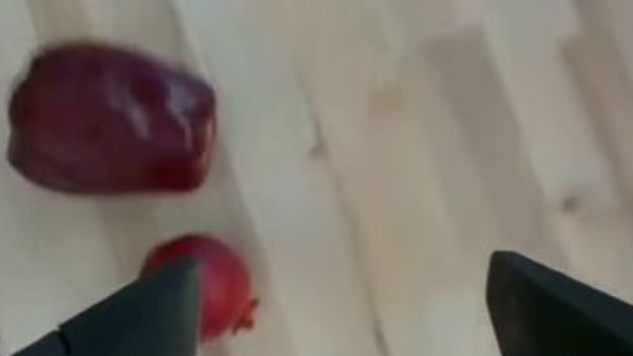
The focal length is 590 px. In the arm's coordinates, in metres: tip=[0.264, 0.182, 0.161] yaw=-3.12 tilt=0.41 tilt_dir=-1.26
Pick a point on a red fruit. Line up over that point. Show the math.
Red fruit: pixel (112, 114)
Spot straight below the gripper: (371, 237)
Gap right in the picture ~ -0.099 m
Gap up in the picture ~ 0.050 m
Picture right, in the arm's axes = (cos(yaw), sin(yaw)) = (cos(-3.12), sin(-3.12)) = (-1.000, -0.022)
Picture up, in the arm's axes = (-sin(yaw), cos(yaw)) = (0.022, -1.000)
Move = gap right * picture right + gap up * picture up = -0.099 * (-1.000, -0.022) + 0.050 * (0.022, -1.000) = (0.100, -0.048) m
New position = tip + move = (0.264, 0.182) + (0.100, -0.048) = (0.364, 0.134) m
Distance to move = sqrt(0.100**2 + (-0.048)**2) = 0.111 m
Already lined up (within 0.02 m)? 0.111 >= 0.02, so no
